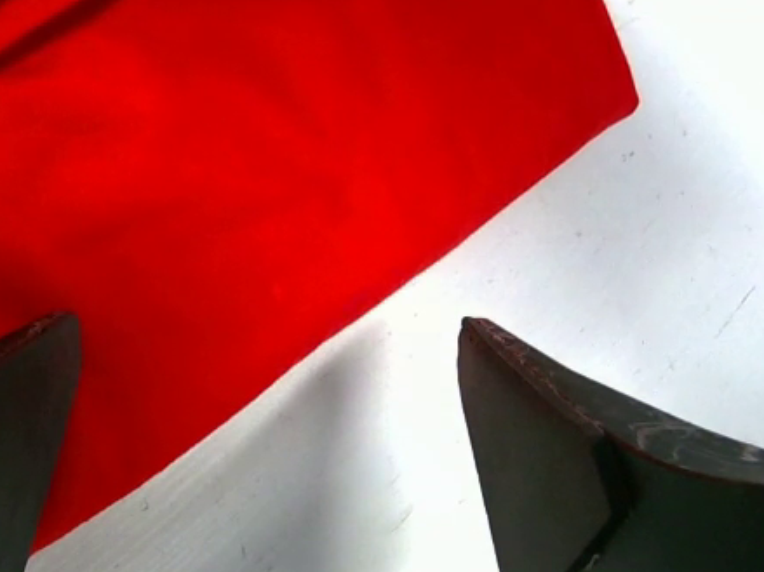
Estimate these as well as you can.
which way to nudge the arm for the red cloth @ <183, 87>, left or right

Left.

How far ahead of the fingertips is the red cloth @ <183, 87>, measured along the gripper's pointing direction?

0.054 m.

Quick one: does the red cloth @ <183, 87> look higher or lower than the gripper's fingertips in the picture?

Higher.

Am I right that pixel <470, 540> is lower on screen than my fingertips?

Yes.

